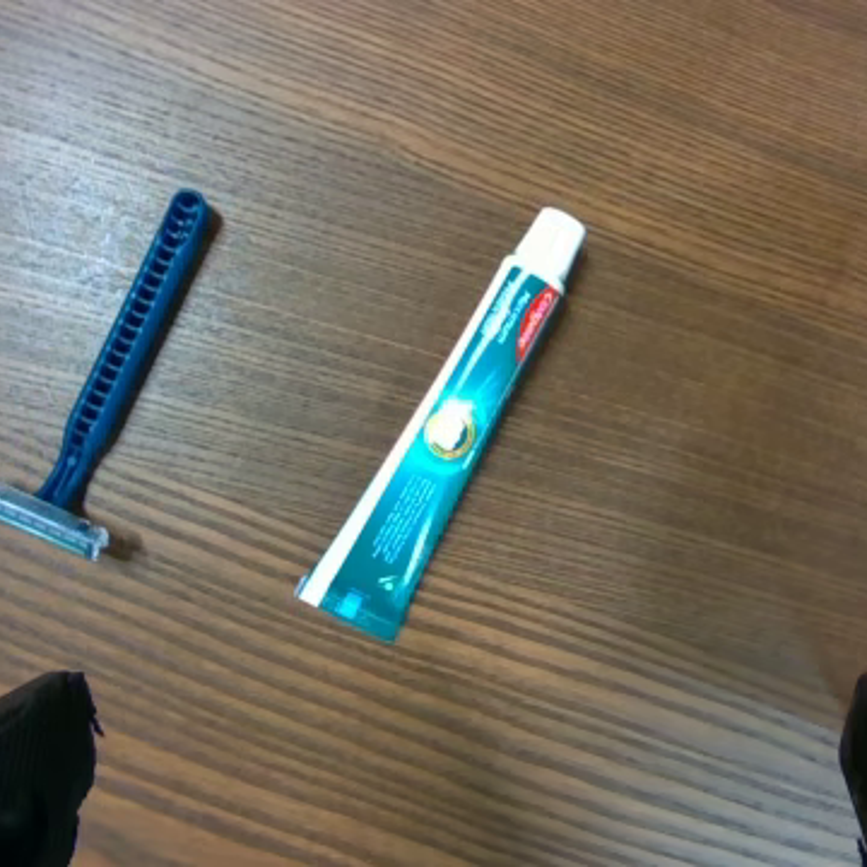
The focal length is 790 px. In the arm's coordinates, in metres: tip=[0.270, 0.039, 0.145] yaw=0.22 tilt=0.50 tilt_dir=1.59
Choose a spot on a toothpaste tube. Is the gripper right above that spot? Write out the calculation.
Toothpaste tube: at (362, 581)
Going straight down, the gripper lands at: (417, 556)
Gap right in the picture ≈ -0.017 m
Gap up in the picture ≈ -0.008 m
Picture right, in the arm's axes = (cos(yaw), sin(yaw)) = (cos(0.22), sin(0.22)) = (0.976, 0.218)
Picture up, in the arm's axes = (-sin(yaw), cos(yaw)) = (-0.218, 0.976)
Move = gap right × picture right + gap up × picture up = -0.017 × (0.976, 0.218) + (-0.008) × (-0.218, 0.976) = (-0.015, -0.012) m
New position = tip + move = (0.270, 0.039) + (-0.015, -0.012) = (0.255, 0.027) m
Length of the move = √((-0.015)² + (-0.012)²) = 0.019 m
Lined up (within 0.02 m)? 0.019 < 0.02, so yes
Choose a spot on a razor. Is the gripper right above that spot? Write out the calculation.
Razor: at (42, 514)
Going straight down, the gripper lands at: (417, 556)
Gap right in the picture ≈ -0.108 m
Gap up in the picture ≈ 0.013 m
Picture right, in the arm's axes = (cos(yaw), sin(yaw)) = (cos(0.22), sin(0.22)) = (0.976, 0.218)
Picture up, in the arm's axes = (-sin(yaw), cos(yaw)) = (-0.218, 0.976)
Move = gap right × picture right + gap up × picture up = -0.108 × (0.976, 0.218) + 0.013 × (-0.218, 0.976) = (-0.108, -0.011) m
New position = tip + move = (0.270, 0.039) + (-0.108, -0.011) = (0.162, 0.028) m
Length of the move = √((-0.108)² + (-0.011)²) = 0.109 m
Lined up (within 0.02 m)? 0.109 ≥ 0.02, so no
